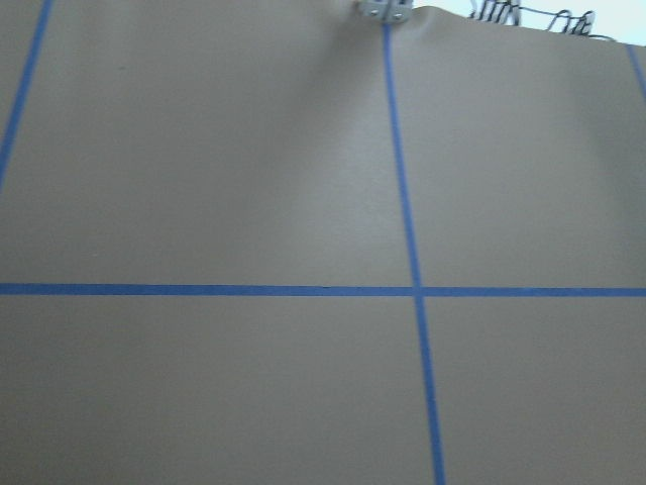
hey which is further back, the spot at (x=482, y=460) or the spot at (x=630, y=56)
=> The spot at (x=630, y=56).
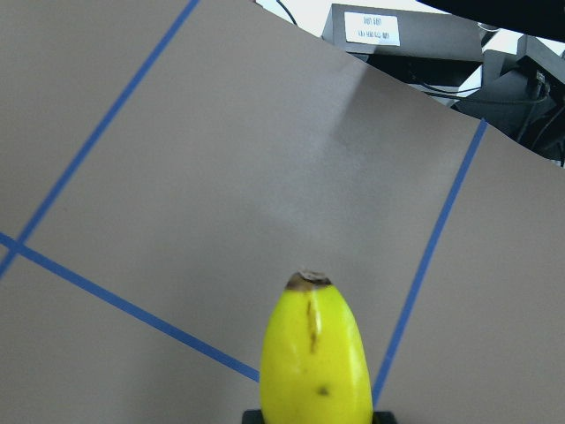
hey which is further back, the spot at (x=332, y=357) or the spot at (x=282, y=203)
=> The spot at (x=282, y=203).
